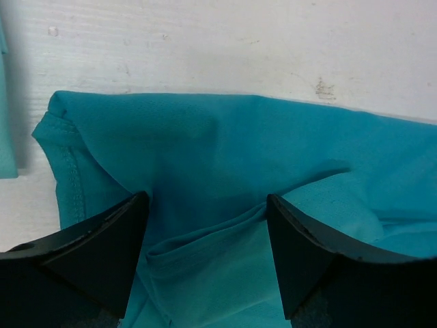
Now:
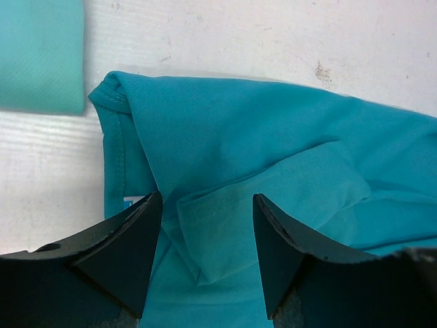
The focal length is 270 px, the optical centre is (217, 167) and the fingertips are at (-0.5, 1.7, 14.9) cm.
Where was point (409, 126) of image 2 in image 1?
[430, 147]
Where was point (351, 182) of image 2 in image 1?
[362, 221]
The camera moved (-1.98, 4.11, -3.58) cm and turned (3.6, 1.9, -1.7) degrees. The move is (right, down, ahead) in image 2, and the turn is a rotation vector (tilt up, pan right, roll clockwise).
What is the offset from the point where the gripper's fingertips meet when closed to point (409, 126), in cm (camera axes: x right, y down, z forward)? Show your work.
In image 1: (430, 147)
Lens distortion: small
Without the rotation = (430, 147) rotated by (-3.6, -1.9, 1.7) degrees = (416, 170)
Shift in y = 170 - 126 = 44 px
Pixels from centre = 170 - 167 = 3 px
Depth = (focal length * move down - pixels from centre * move ahead) / shift = (270 * 4.11 - 3 * (-3.58)) / 44 = (1109.7 - (-10.74)) / 44 = 1120.44 / 44 = 25.5 cm
Right of the camera ~ 18.5 cm
Down from the camera ~ -3.9 cm
From the fingertips = (right, down, depth) - fingertips = (18.5, -3.9, 25.5) - (-0.5, 1.7, 14.9) = (19.0, -5.6, 10.6) cm
Between the fingers? no
